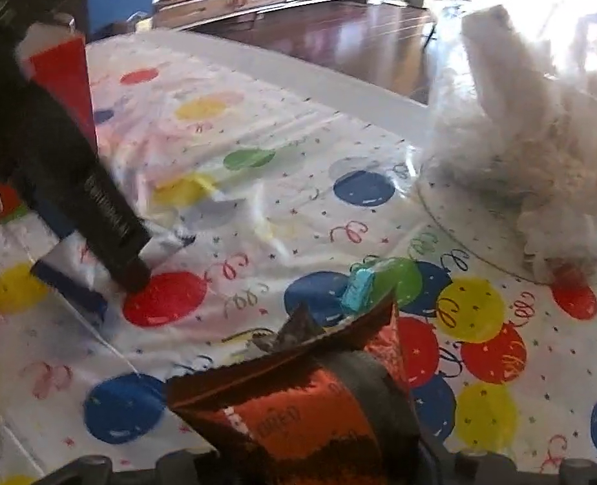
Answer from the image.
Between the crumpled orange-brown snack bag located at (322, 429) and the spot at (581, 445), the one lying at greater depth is the spot at (581, 445).
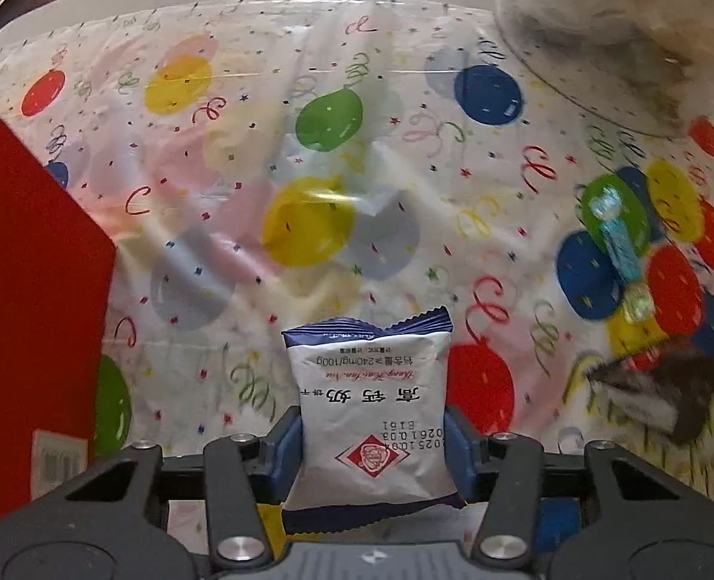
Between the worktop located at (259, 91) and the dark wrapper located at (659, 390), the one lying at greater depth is the worktop.
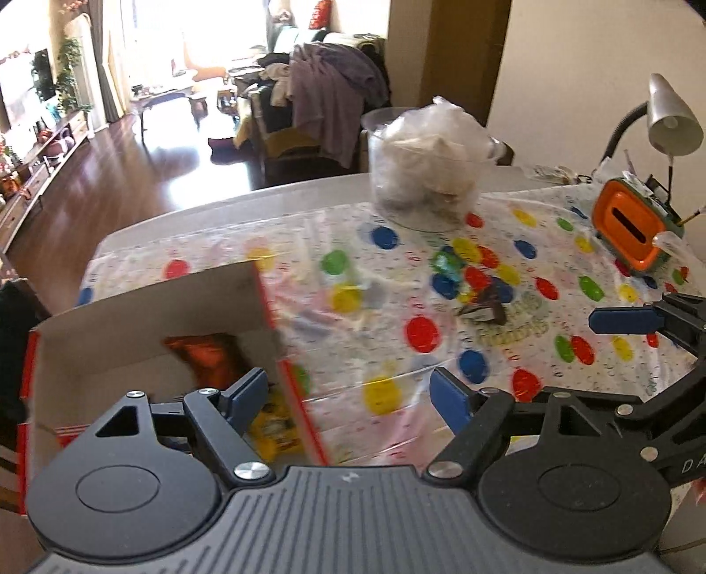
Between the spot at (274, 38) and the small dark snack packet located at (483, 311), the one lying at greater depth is the spot at (274, 38).
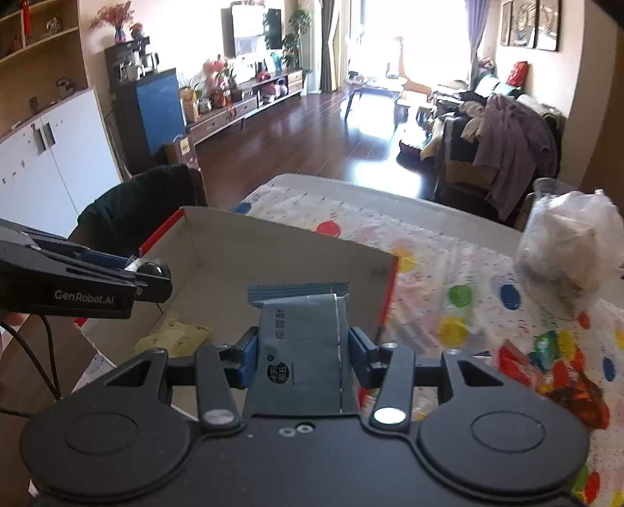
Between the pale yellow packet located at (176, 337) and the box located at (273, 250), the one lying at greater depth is the box.
